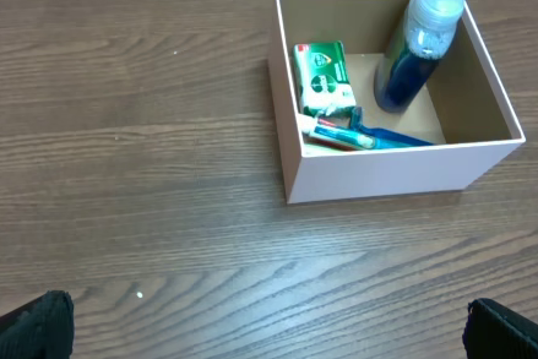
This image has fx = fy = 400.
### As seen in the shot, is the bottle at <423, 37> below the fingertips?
No.

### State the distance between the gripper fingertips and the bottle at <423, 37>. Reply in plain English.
Straight-line range from the fingertips to the bottle at <423, 37>: 0.334 m.

